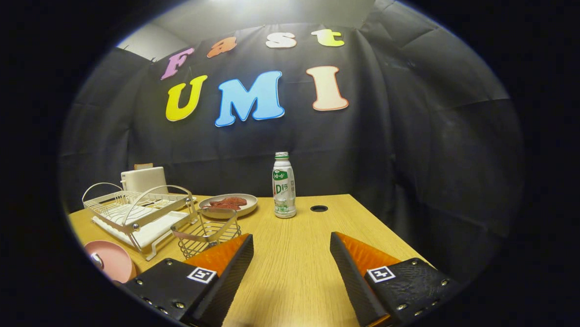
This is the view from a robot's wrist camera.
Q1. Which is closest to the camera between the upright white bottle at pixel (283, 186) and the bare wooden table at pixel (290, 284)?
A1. The bare wooden table

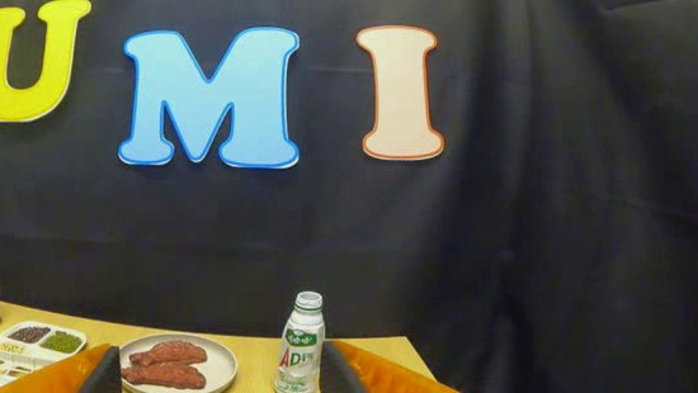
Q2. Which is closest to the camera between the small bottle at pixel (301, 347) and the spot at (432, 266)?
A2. The small bottle at pixel (301, 347)

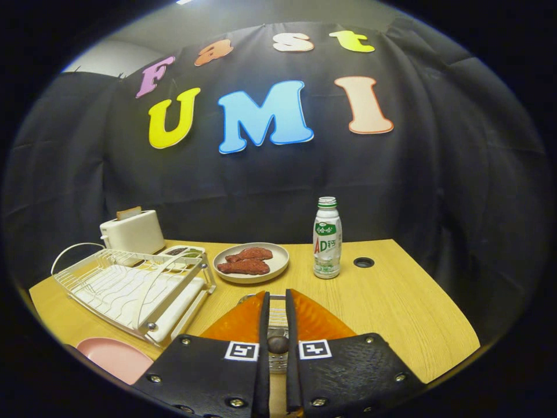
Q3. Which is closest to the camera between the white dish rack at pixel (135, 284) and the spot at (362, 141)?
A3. The white dish rack at pixel (135, 284)

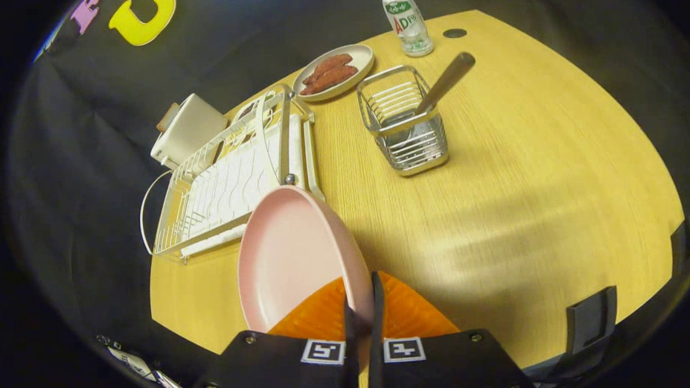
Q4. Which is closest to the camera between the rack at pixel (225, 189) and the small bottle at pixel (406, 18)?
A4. The small bottle

